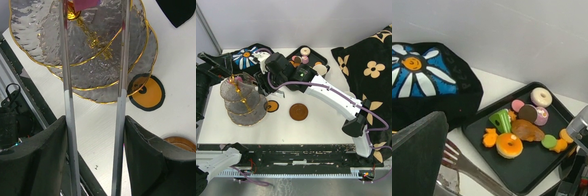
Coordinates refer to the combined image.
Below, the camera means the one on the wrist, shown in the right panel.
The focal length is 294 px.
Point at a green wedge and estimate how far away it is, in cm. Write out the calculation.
Location: (500, 120)
Endpoints: (497, 111), (504, 133)
Size in pixels = √((504 − 497)² + (133 − 111)²) = 23 px
Physical size ≈ 6.1 cm
Depth = focal length × physical size / size in pixels = 294 × 6.1 / 23 = 78.0 cm
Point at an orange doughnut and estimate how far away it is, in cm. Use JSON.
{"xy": [508, 145], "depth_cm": 73.7}
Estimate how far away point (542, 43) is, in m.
0.835
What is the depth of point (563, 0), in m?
0.737
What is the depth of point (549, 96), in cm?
91.8
